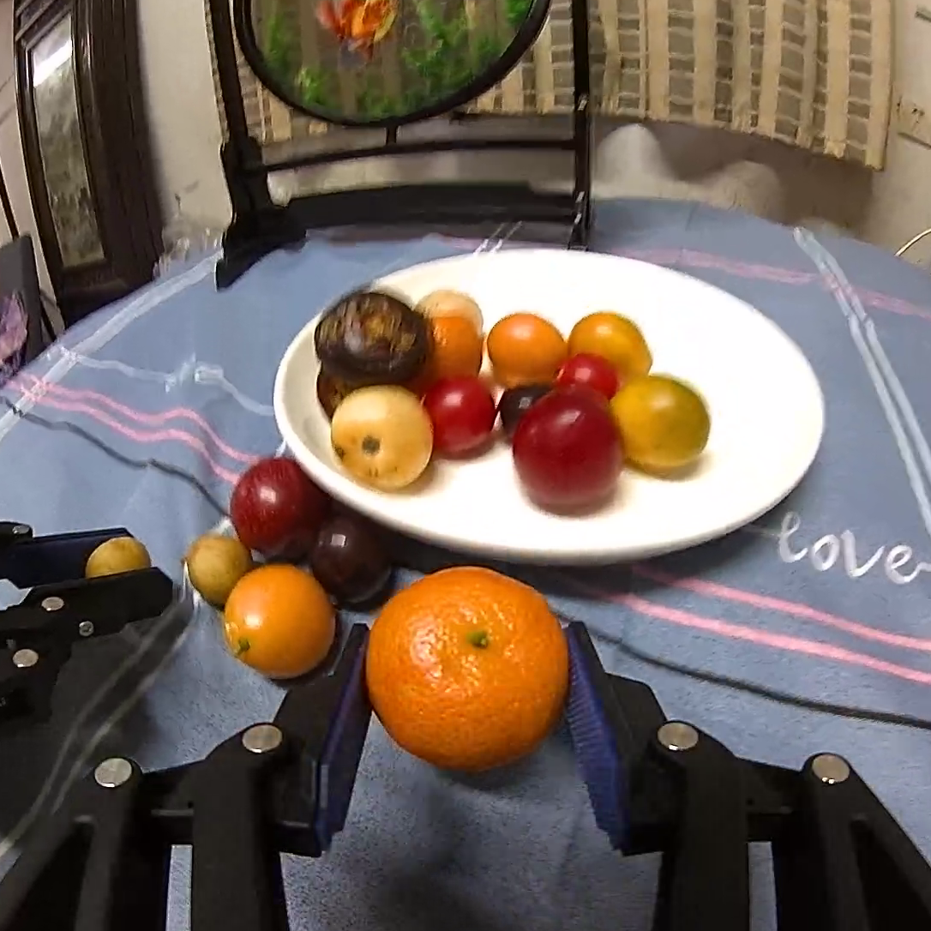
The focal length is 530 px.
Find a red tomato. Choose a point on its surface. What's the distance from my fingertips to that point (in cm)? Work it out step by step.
Where the fingertips would meet: at (476, 648), depth ~ 12.9 cm
Red tomato: at (462, 410), depth ~ 20.3 cm
Forward = object depth - fingertip depth = 20.3 - 12.9 = 7.4 cm
Right of the fingertips ~ -0.5 cm
Down from the fingertips ~ -7.3 cm
Straight-line distance = sqrt(forward**2 + right**2 + down**2) = sqrt(7.4**2 + (-0.5)**2 + (-7.3)**2) = 10.4 cm
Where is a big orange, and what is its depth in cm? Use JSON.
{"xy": [467, 662], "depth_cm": 9.6}
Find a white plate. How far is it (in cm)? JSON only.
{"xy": [705, 337], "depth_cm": 26.4}
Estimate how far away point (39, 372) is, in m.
0.34
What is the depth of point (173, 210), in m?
1.24
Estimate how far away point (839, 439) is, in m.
0.21
